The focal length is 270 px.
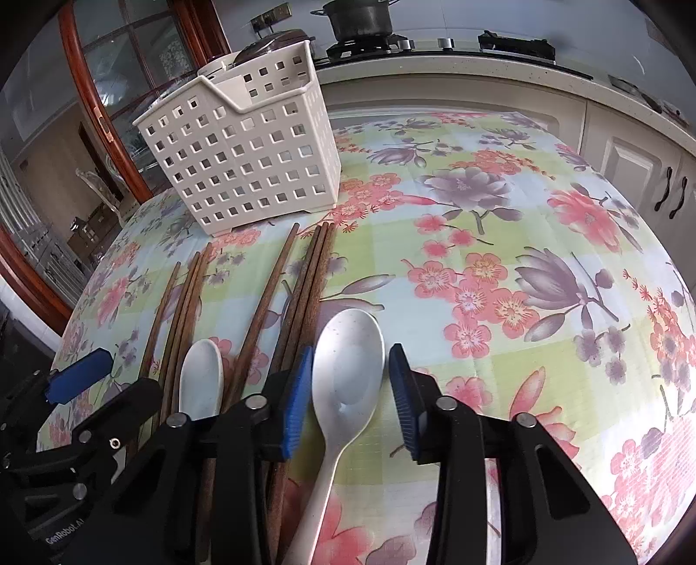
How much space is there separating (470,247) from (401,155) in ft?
0.521

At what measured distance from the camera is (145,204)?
0.445 metres

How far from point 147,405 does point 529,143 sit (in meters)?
0.435

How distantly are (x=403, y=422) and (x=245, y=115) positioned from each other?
20.6 centimetres

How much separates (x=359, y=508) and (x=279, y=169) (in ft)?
0.733

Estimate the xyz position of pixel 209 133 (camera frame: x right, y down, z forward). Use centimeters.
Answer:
(-10.8, -11.8, 16.0)

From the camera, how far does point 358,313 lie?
0.419ft

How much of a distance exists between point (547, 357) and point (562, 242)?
0.097m

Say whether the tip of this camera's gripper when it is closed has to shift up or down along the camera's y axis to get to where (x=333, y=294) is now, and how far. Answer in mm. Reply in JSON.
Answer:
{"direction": "up", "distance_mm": 32}

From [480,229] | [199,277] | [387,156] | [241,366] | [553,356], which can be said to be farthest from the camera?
[387,156]

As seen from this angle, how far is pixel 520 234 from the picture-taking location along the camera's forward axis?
162mm

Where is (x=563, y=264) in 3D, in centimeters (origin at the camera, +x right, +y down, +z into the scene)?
(14.4, -1.5, 13.8)

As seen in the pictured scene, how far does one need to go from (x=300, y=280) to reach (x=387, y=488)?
0.439 feet

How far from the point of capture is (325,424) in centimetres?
11.1

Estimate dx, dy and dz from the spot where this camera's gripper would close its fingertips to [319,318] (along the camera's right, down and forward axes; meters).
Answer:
(-0.019, -0.018, 0.028)

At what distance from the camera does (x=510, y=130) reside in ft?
0.927

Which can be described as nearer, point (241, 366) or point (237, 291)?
point (241, 366)

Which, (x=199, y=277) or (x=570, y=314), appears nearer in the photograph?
(x=570, y=314)

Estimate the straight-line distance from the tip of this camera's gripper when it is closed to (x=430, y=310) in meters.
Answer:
0.052

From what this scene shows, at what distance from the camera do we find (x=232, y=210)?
0.223 metres

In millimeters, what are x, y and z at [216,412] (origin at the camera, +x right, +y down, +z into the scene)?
(-72, 67, 120)

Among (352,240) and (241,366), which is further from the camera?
(352,240)

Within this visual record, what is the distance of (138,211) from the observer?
1.442ft

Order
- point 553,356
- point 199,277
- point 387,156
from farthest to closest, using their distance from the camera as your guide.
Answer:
point 387,156, point 199,277, point 553,356

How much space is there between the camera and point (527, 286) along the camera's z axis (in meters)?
0.137

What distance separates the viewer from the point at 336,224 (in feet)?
0.695

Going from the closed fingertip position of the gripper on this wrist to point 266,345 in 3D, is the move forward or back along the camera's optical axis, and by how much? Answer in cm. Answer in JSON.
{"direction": "forward", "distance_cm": 2.5}
